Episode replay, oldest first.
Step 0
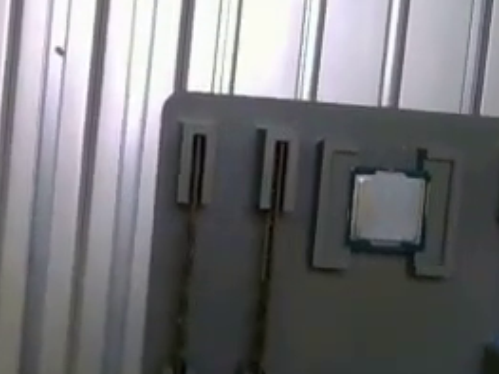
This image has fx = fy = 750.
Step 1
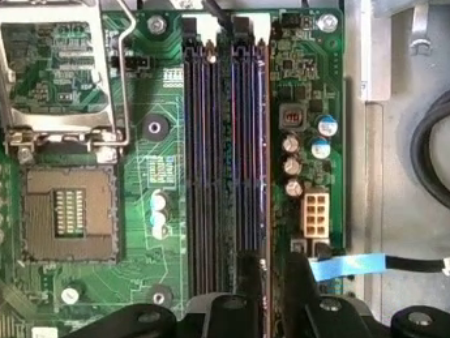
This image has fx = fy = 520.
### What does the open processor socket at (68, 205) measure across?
It measures about 4.1 centimetres.

